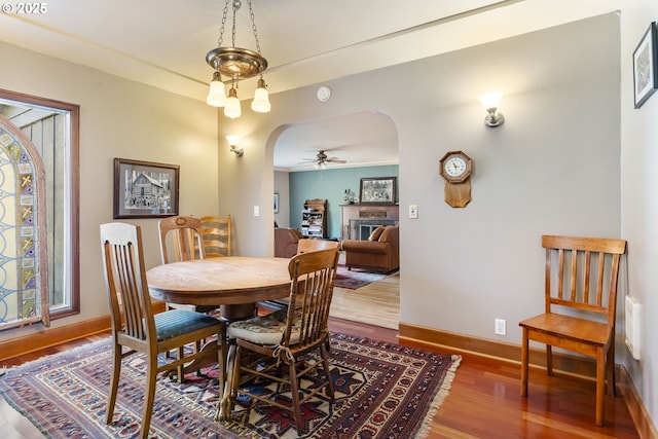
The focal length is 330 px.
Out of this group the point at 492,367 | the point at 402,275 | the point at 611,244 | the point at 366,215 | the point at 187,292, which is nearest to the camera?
the point at 187,292

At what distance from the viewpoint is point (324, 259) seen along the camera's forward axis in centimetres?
171

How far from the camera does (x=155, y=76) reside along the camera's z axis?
3.29 m

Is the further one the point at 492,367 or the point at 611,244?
the point at 492,367

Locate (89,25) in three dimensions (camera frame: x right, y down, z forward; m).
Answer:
(-1.75, -1.43, 2.39)

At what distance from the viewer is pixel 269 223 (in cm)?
387

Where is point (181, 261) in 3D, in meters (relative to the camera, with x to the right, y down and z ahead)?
(-1.25, 0.36, 2.75)

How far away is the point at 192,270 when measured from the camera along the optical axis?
221cm

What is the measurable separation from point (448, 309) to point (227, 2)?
2812 millimetres

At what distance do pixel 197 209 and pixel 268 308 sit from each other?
58.6 inches

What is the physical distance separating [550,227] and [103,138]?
394 centimetres

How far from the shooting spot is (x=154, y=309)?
3.66m

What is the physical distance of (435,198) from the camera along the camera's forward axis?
2766mm

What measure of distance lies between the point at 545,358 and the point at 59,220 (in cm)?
424

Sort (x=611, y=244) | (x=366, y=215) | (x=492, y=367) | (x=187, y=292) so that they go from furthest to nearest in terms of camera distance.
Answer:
(x=366, y=215), (x=492, y=367), (x=611, y=244), (x=187, y=292)

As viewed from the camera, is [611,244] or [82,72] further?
[82,72]

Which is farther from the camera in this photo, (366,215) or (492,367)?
(366,215)

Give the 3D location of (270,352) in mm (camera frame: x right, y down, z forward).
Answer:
(-303, 692, 1699)

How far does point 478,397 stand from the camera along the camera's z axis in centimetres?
203

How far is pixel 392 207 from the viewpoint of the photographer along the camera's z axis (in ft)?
30.2

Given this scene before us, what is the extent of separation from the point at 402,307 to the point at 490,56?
86.4 inches

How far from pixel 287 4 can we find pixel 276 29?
1.05ft

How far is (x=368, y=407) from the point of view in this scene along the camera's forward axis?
1.90 metres
